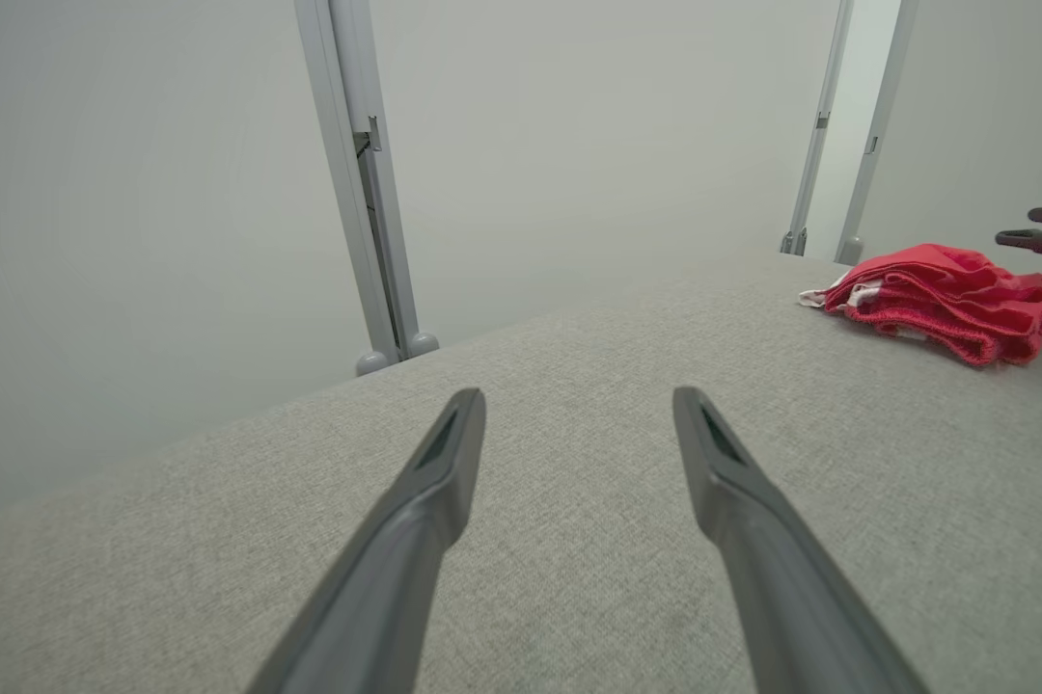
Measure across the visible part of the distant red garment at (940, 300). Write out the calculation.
Physical size ≈ 6.5 cm
Opposite edges: (927, 339), (958, 249)
Apparent size = √((958 − 927)² + (339 − 249)²) = 95 px
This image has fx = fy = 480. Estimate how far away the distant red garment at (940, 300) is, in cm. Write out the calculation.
Depth = focal length × physical size / apparent size = 480 × 6.5 / 95 = 32.8 cm
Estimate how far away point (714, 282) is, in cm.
46.7
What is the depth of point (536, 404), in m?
0.262
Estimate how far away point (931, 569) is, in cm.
17.0
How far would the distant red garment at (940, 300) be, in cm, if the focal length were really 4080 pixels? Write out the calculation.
Depth = focal length × physical size / apparent size = 4080 × 6.5 / 95 = 279.2 cm
